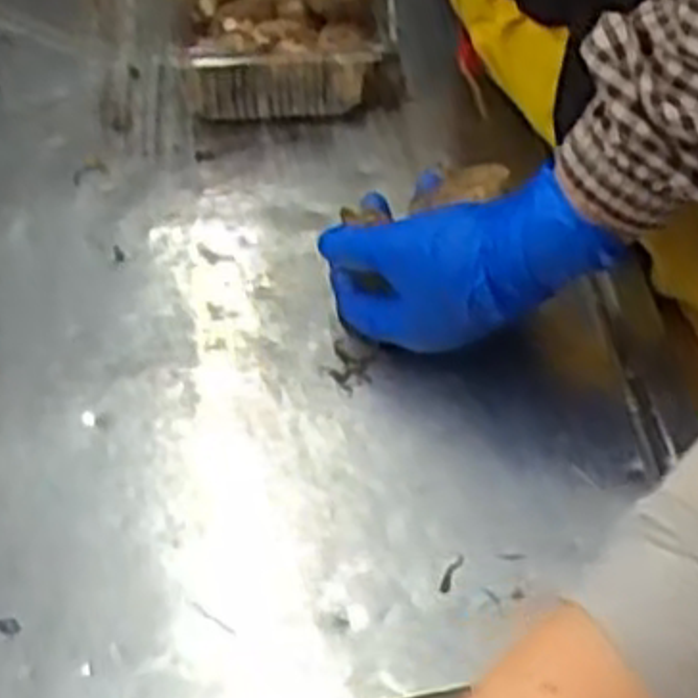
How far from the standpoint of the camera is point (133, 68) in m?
0.79

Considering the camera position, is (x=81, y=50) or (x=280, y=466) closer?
(x=280, y=466)

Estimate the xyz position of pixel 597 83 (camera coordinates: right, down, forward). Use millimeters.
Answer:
(99, -106, 526)

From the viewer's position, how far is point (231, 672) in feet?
1.76

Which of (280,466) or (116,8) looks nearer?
(280,466)

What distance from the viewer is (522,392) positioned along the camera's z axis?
2.091ft

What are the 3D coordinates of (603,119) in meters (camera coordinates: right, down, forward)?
(0.104, -0.094, 0.540)

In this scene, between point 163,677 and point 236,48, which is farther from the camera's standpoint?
point 236,48

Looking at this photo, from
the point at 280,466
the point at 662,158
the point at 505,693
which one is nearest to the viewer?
the point at 505,693

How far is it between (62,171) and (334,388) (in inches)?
8.80

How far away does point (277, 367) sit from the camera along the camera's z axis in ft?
2.13

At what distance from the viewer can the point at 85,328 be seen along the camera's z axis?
67.1 cm

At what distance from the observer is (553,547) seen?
56.9cm

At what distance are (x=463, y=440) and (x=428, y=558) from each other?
2.70 inches

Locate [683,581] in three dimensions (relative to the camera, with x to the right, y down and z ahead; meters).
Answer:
(0.097, 0.068, 0.382)

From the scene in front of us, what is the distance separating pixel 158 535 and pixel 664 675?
270 millimetres

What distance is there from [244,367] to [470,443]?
0.386 feet

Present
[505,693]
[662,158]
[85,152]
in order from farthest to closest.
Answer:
[85,152] → [662,158] → [505,693]

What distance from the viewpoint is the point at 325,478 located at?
0.60 metres

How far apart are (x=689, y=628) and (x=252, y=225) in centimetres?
40.2

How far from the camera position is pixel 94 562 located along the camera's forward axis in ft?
1.89

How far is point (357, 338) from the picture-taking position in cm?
65.4

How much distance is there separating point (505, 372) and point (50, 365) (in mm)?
224
